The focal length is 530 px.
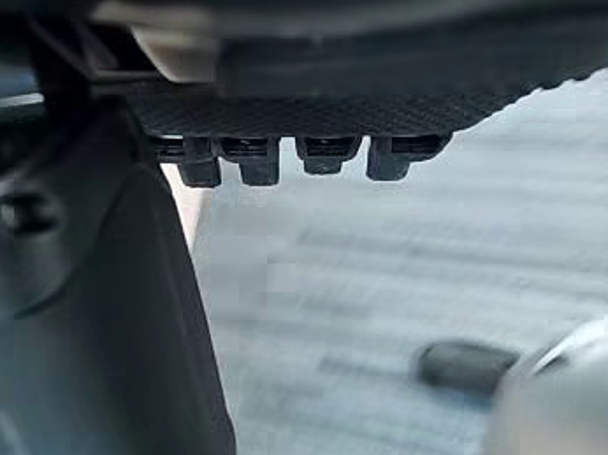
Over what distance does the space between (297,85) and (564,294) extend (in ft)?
1.876

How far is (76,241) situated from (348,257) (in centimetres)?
58.3

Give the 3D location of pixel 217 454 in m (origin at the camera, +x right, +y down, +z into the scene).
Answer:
(-0.015, 0.040, 0.089)

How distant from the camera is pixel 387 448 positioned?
0.564 metres

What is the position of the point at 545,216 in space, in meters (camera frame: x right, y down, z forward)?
(0.264, -0.011, 0.585)

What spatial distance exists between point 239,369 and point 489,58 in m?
0.619

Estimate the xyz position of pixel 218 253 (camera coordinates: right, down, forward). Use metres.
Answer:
(-0.111, 0.035, 0.691)

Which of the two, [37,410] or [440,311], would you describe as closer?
[37,410]

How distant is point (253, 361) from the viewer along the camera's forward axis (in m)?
0.638

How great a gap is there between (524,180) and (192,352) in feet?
1.930

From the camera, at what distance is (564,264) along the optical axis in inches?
22.26

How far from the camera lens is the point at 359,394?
590 millimetres

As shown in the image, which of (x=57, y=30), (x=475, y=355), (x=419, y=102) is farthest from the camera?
(x=475, y=355)

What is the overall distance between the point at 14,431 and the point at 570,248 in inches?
23.61

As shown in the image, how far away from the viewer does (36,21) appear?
0.056 metres

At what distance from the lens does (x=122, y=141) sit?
0.226 ft

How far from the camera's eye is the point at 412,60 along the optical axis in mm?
61

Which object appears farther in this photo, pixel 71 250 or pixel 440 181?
pixel 440 181

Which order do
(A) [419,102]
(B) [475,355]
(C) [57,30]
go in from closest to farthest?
(C) [57,30], (A) [419,102], (B) [475,355]

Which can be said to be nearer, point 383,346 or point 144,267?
point 144,267

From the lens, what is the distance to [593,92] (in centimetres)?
60.7

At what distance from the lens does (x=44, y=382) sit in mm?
62
